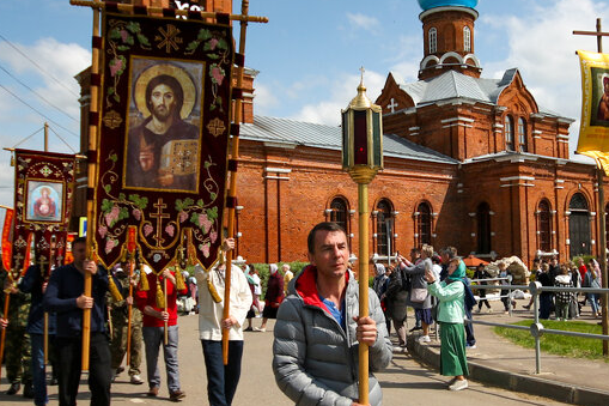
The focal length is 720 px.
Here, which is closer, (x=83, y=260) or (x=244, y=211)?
(x=83, y=260)

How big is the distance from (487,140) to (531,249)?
859 centimetres

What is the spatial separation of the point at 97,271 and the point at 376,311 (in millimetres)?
4258

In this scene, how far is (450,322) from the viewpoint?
10.1m

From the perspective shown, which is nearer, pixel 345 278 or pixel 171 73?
pixel 345 278

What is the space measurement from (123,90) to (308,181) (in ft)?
86.4

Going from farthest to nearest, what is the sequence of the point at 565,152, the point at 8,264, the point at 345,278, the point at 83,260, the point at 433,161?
the point at 565,152
the point at 433,161
the point at 8,264
the point at 83,260
the point at 345,278

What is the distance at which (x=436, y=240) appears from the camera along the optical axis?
38.5 metres

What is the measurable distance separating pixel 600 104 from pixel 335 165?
22838 millimetres

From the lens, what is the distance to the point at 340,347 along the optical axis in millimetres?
3469

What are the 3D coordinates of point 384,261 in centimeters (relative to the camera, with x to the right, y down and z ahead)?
(377, 272, 3292)

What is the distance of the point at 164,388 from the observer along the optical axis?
411 inches

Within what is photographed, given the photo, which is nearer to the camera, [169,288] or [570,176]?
[169,288]

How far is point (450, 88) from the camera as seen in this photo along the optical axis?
141ft

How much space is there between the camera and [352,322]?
139 inches

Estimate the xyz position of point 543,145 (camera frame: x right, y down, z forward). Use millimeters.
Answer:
(15861, -3797, 46137)

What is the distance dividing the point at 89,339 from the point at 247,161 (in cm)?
2565

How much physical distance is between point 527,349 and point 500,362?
1913mm

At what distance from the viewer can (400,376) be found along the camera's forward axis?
36.6ft

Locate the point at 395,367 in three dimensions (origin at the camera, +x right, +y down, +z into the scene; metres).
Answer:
(1.60, 2.86, 12.34)

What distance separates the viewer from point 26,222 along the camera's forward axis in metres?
13.4

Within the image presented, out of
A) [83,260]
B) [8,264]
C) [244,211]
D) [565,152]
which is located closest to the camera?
[83,260]

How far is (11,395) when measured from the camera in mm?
10194
